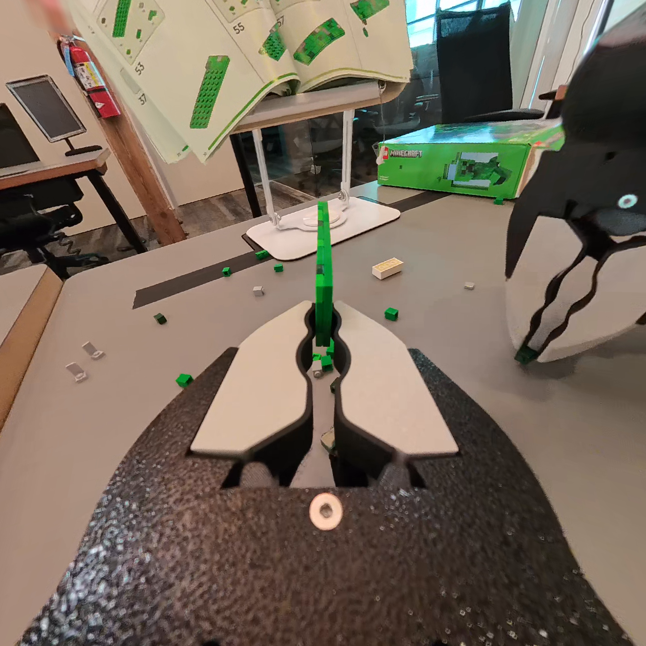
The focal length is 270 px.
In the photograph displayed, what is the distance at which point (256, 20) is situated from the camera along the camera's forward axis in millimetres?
250

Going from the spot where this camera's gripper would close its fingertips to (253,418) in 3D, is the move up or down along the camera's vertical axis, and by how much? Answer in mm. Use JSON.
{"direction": "down", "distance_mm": 34}

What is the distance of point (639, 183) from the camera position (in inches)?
4.85

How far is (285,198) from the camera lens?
2.99 meters

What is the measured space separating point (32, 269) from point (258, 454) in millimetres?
532

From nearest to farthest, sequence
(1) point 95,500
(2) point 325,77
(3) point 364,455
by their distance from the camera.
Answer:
(3) point 364,455, (1) point 95,500, (2) point 325,77

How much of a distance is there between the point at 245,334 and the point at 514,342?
22.5 cm

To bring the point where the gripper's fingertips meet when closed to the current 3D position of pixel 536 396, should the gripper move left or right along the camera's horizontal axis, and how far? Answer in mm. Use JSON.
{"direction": "right", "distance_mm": 141}

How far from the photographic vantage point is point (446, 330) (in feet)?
0.77

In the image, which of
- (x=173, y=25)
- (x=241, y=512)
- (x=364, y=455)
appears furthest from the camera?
(x=173, y=25)

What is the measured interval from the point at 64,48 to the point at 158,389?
2.30 m

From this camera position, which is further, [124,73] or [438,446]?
[124,73]

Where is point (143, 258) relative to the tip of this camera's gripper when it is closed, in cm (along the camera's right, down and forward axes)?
(-29.5, -9.7, 30.1)

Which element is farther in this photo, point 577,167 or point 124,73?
point 124,73

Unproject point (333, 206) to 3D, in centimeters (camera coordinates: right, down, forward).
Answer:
(1.9, -21.3, 49.7)

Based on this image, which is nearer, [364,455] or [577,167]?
[364,455]

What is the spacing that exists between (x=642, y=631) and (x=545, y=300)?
14.8cm

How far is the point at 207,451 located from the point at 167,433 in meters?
0.01

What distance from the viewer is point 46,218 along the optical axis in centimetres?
114.4

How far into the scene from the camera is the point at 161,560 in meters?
0.04

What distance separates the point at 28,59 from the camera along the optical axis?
2.22 meters

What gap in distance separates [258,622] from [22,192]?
175.8cm

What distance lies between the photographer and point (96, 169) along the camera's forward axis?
1.31 metres

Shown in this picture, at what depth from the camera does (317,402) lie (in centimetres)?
19.8

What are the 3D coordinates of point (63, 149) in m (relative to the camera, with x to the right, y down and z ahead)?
(-2.445, -1.631, 2.553)

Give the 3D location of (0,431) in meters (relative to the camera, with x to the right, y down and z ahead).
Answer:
(-0.256, 0.086, 0.215)

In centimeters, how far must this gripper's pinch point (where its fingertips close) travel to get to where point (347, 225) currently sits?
32.3
